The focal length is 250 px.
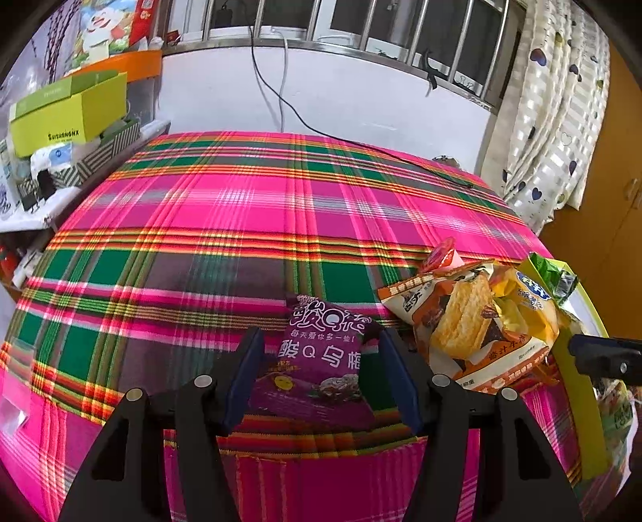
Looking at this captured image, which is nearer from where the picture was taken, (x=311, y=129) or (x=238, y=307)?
(x=238, y=307)

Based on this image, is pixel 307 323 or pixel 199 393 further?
pixel 307 323

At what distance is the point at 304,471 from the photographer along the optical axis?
90 mm

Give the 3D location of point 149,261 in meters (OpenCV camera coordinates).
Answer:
(-0.132, -0.006, 0.159)

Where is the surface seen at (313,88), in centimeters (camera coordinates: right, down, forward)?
(-1.6, -47.4, 52.2)

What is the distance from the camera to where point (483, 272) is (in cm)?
13.4

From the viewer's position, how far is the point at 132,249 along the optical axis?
0.163 m

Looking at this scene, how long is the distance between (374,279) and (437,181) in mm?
309

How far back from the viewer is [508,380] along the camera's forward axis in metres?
0.099

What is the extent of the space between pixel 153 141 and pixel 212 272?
389 mm

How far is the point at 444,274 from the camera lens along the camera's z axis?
0.494 ft

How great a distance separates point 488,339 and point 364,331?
0.067m

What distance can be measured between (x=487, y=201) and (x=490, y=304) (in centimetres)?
40.6

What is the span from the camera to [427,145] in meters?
0.644

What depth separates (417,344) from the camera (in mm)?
133

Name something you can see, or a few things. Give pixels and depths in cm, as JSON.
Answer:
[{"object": "purple packet", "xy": [321, 361], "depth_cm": 10.5}]

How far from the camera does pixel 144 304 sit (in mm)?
135

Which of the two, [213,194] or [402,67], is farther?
[402,67]
